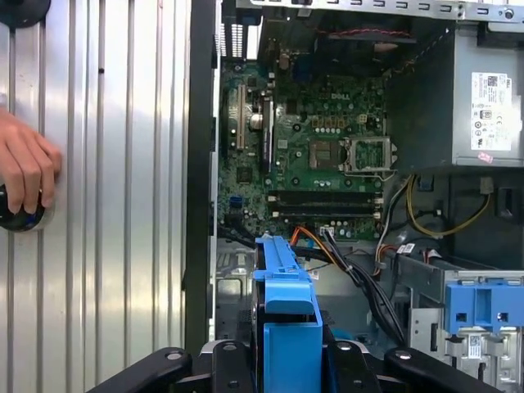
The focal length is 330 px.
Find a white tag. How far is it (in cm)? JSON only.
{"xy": [476, 339], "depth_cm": 32.2}
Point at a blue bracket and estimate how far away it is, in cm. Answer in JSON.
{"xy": [490, 304], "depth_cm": 31.3}
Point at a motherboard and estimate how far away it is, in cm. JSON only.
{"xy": [306, 155], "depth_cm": 46.0}
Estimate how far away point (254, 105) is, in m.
0.45
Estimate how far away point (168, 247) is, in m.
0.47
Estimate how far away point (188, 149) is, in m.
0.29
